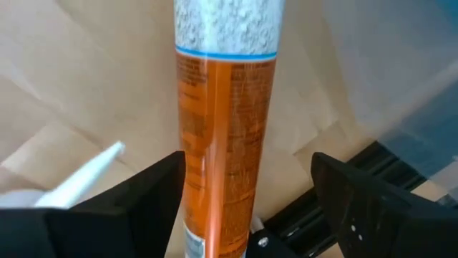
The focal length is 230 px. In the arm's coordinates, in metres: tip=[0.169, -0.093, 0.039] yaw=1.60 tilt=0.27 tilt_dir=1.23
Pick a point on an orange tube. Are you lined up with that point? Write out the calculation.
Orange tube: at (222, 136)
Going straight down, the gripper lands at: (245, 158)
Gap right in the picture ≈ -0.012 m
Gap up in the picture ≈ 0.014 m
Picture right, in the arm's axes = (cos(yaw), sin(yaw)) = (cos(1.60), sin(1.60)) = (-0.029, 1.000)
Picture up, in the arm's axes = (-sin(yaw), cos(yaw)) = (-1.000, -0.029)
Move = gap right · picture right + gap up · picture up = -0.012 · (-0.029, 1.000) + 0.014 · (-1.000, -0.029) = (-0.014, -0.012) m
New position = tip + move = (0.169, -0.093) + (-0.014, -0.012) = (0.155, -0.105) m
Length of the move = √((-0.014)² + (-0.012)²) = 0.018 m
Lined up (within 0.02 m)? 0.018 < 0.02, so yes
